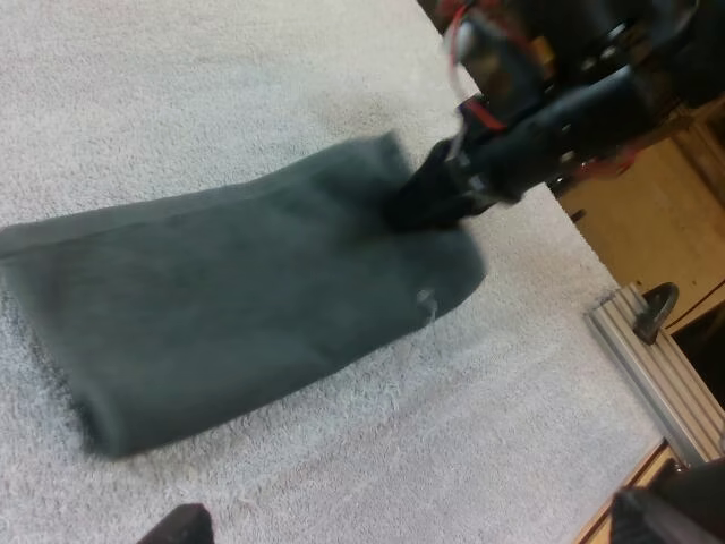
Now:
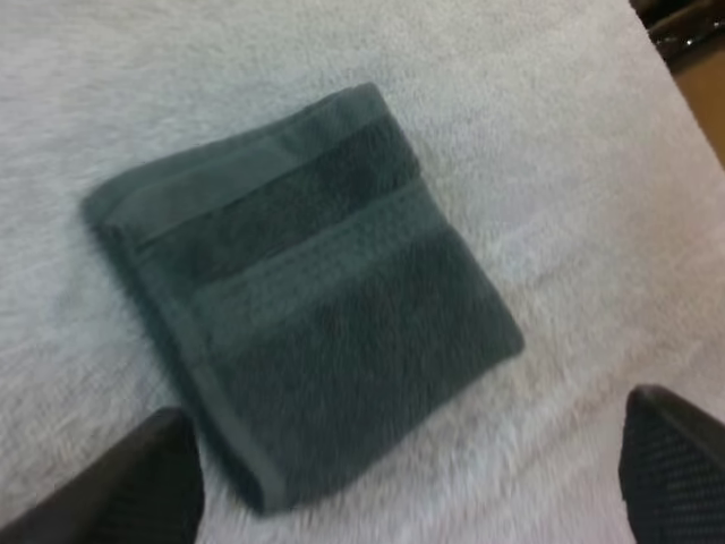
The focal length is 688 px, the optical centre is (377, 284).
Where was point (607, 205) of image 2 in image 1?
hidden
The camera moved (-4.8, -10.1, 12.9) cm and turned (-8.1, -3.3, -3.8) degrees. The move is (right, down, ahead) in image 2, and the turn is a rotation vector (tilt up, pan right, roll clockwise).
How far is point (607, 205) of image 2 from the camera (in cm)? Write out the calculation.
In image 1: hidden, so can't triangulate
Estimated depth ~ 42.8 cm
